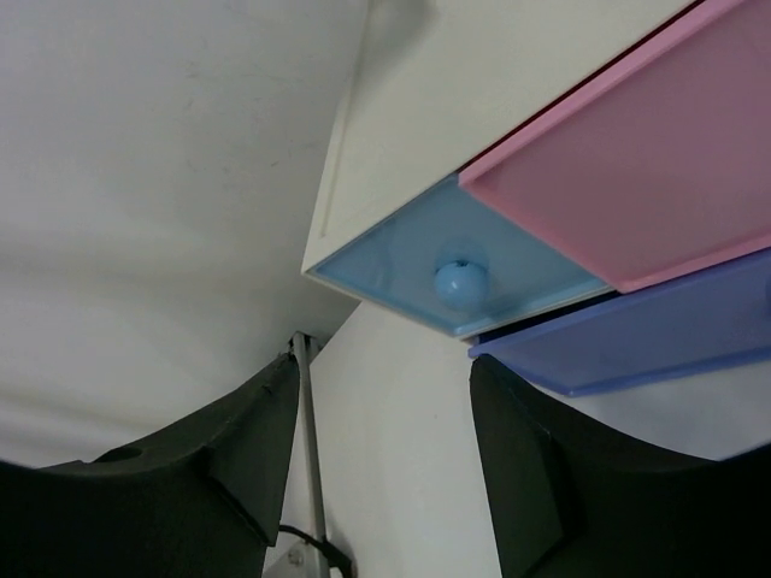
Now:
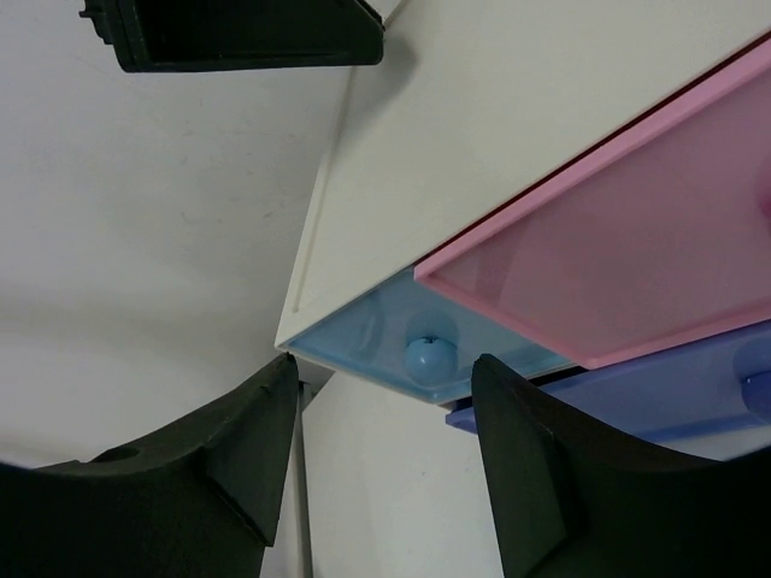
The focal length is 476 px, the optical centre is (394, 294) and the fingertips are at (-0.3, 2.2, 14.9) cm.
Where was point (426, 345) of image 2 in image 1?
[458, 269]
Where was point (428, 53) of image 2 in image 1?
out of view
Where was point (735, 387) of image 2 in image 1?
[765, 313]
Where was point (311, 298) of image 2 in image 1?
[339, 221]
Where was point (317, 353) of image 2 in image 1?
[343, 281]
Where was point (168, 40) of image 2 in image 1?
out of view
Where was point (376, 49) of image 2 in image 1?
out of view
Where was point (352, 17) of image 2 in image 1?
out of view
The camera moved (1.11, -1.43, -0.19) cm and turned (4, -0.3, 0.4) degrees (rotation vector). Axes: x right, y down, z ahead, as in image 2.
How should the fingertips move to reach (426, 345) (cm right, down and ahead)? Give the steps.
Same point in image 1: (458, 269)
Lens distortion: small
Without the rotation = (458, 269) rotated by (-4, 0.3, -0.4) degrees = (460, 302)
Shift in y = 302 − 345 = -43 px
Pixels from centre = 302 − 294 = 8 px
Depth = (focal length × move down − pixels from centre × move ahead) / shift = (476 × (-1.43) − 8 × (-0.19)) / (-43) = (-680.68 − (-1.52)) / (-43) = -679.16 / (-43) = 15.8 cm
Right of the camera = (x − centre x) × depth / focal length = (426 − 394) × 15.8 / 476 = 1.1 cm
Down from the camera = (y − centre y) × depth / focal length = (345 − 294) × 15.8 / 476 = 1.7 cm
Offset = (right, down, depth) − fingertips = (1.1, 1.7, 15.8) − (-0.3, 2.2, 14.9) = (1.4, -0.5, 0.9) cm
If I closed now, would that point be between the fingertips? maybe
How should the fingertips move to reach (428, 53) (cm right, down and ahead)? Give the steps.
Same point in image 1: out of view, so can't triangulate
Estimated depth ≈ 17.3 cm
Right of the camera = (x − centre x) × depth / focal length = (428 − 394) × 17.3 / 476 = 1.2 cm
Down from the camera = (y − centre y) × depth / focal length = (53 − 294) × 17.3 / 476 = -8.8 cm
Offset = (right, down, depth) − fingertips = (1.2, -8.8, 17.3) − (-0.3, 2.2, 14.9) = (1.5, -11.0, 2.4) cm
If I closed now, would that point be between the fingertips? no
